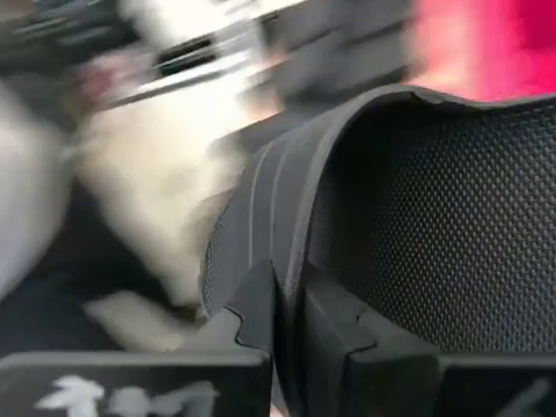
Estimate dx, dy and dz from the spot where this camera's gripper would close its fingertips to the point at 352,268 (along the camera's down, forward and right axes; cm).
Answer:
(0.7, 5.7, 3.2)

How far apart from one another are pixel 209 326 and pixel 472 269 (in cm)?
12.5

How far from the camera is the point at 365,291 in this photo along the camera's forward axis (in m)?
0.17

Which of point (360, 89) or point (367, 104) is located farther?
point (360, 89)

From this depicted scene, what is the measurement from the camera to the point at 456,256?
156 mm

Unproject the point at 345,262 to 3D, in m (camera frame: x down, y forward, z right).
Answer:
(0.024, 0.167, 0.029)

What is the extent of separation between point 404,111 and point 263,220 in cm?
7.1

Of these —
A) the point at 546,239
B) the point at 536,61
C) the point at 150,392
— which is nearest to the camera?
the point at 150,392

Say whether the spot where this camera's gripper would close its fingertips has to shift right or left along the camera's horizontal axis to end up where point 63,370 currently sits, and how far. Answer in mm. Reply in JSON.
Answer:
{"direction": "left", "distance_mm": 20}

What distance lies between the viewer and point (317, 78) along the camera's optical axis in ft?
1.90

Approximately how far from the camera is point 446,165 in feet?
0.52

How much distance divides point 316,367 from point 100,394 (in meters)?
0.05

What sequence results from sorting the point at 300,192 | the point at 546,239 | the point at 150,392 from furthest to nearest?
the point at 546,239 → the point at 300,192 → the point at 150,392

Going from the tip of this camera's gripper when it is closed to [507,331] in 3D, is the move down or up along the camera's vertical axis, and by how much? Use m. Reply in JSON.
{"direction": "down", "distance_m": 0.028}

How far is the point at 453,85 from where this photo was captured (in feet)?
1.71

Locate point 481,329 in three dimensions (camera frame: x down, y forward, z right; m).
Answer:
(0.047, 0.152, 0.079)

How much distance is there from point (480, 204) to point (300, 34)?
1.743 ft

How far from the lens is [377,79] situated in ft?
1.79

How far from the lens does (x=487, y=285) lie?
0.499 feet

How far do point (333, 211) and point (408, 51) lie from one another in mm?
484

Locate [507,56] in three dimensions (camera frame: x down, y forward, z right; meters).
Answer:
(-0.195, 0.506, 0.293)

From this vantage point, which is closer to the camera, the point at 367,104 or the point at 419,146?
the point at 367,104

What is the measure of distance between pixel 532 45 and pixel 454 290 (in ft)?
1.58

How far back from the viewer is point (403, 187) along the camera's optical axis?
16.1cm

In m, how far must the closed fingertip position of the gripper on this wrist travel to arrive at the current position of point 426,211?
0.08

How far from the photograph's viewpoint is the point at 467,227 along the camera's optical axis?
15.5 centimetres

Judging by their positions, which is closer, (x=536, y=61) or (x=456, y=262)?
(x=456, y=262)
